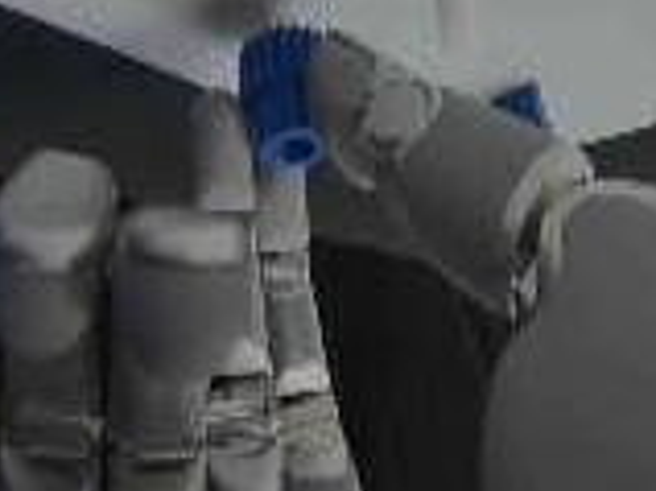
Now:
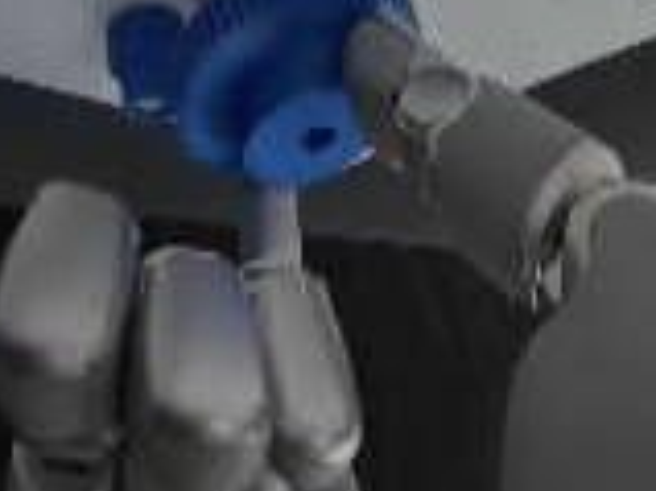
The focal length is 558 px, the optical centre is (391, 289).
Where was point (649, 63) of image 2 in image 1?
out of view
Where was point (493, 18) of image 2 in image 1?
[645, 56]
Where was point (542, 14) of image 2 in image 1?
out of view
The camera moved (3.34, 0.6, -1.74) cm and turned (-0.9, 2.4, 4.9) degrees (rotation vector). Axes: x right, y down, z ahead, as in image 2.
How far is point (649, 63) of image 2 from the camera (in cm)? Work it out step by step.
Same point in image 1: out of view, so can't triangulate
Depth ≈ 25.3 cm
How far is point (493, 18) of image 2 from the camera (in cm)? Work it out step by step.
Same point in image 1: (645, 56)
Lens distortion: too large to triangulate
Depth ≈ 17.9 cm
